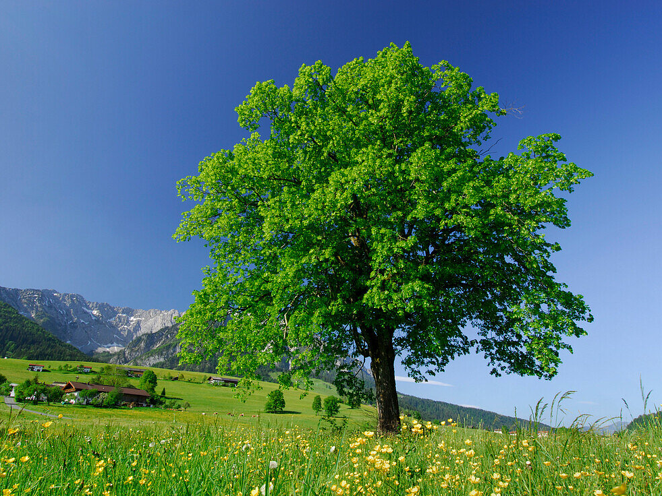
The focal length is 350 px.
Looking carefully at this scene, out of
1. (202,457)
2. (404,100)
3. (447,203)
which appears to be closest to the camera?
(202,457)

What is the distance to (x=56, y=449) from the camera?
5.12 meters

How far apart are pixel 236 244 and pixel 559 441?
45.7ft

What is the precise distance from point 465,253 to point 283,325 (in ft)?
27.3

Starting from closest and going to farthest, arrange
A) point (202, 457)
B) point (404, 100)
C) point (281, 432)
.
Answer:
point (202, 457)
point (281, 432)
point (404, 100)

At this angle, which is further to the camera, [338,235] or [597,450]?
[338,235]

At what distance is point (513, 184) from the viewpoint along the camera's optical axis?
508 inches

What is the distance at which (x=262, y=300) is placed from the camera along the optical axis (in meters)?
15.5

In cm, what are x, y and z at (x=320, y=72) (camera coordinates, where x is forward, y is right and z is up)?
(1698, -50, 850)

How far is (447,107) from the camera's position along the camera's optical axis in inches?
656

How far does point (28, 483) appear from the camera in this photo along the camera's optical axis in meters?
3.34

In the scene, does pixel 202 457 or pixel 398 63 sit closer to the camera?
pixel 202 457

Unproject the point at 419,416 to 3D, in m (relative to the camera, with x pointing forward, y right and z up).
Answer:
(9.99, 2.50, -4.78)

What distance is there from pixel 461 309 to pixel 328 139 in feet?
31.4

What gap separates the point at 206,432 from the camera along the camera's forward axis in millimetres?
6433

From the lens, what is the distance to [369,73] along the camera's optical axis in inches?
634

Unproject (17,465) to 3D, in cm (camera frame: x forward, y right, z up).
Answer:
(404, -364, -252)

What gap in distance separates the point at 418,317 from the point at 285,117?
11.6 meters

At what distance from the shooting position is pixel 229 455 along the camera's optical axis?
172 inches

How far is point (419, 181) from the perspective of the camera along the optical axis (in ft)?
45.1

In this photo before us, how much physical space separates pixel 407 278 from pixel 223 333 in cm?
816

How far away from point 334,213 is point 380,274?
2984 millimetres

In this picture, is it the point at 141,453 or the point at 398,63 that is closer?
the point at 141,453
